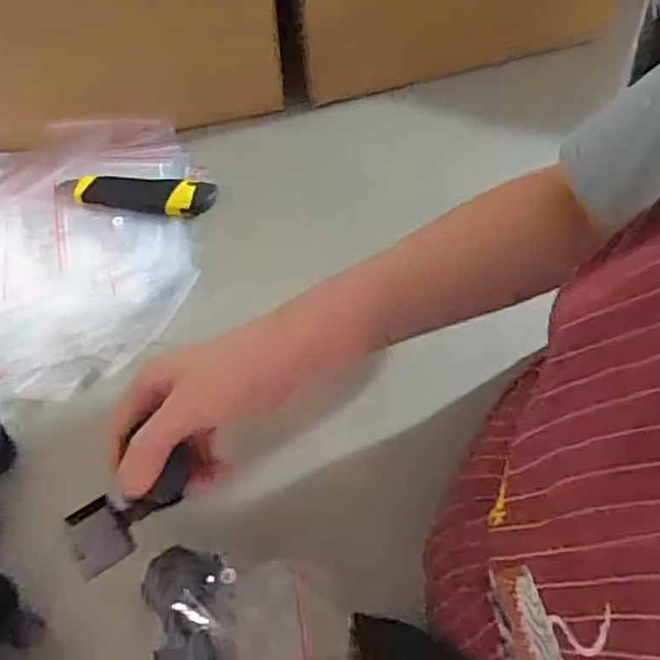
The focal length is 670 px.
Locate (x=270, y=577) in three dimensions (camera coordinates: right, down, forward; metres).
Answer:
(-0.041, 0.158, 0.449)

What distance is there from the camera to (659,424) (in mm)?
236

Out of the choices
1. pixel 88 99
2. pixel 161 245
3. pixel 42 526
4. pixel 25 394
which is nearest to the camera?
pixel 42 526

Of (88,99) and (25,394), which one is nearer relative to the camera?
(25,394)

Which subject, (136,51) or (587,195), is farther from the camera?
(136,51)

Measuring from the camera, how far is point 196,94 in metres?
0.70

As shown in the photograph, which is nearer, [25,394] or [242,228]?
[25,394]

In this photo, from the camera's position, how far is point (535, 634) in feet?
0.92

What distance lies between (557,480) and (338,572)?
0.721ft

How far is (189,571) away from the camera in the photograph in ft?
1.46

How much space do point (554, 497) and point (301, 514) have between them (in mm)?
236

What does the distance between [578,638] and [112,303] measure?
0.44 metres

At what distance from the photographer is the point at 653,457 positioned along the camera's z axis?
0.23 m

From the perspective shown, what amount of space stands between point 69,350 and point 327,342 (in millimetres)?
252

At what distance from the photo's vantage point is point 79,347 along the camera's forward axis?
0.55 m

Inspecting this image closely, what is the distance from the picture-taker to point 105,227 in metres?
0.61

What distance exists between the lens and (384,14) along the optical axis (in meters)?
0.61

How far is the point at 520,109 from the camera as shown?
0.72 metres

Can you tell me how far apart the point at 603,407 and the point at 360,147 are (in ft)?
1.58

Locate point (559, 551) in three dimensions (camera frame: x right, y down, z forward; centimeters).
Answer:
(8.2, 8.0, 27.1)

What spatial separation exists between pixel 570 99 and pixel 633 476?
585mm

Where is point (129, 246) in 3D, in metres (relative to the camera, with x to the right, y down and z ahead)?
(-0.190, -0.079, 0.605)

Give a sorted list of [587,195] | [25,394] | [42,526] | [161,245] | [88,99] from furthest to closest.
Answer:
1. [88,99]
2. [161,245]
3. [25,394]
4. [42,526]
5. [587,195]
